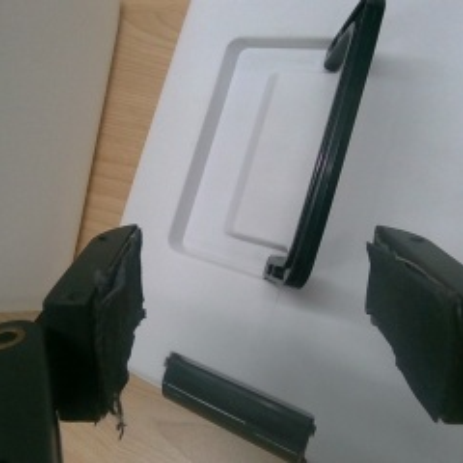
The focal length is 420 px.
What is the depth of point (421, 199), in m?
0.158
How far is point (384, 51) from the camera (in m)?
0.174
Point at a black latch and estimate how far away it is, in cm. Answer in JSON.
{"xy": [236, 406], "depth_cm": 17.3}
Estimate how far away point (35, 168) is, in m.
0.227
